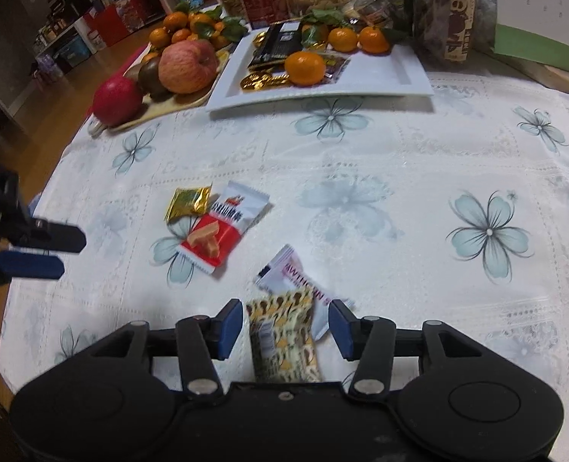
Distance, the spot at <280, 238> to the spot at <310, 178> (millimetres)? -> 58 mm
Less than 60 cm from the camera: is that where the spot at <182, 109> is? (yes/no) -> yes
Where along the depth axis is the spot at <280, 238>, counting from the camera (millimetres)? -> 217 mm
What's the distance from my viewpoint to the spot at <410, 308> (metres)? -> 0.171 m
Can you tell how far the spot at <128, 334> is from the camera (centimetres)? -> 7.7 cm
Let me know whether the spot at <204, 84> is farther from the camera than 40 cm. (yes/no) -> no
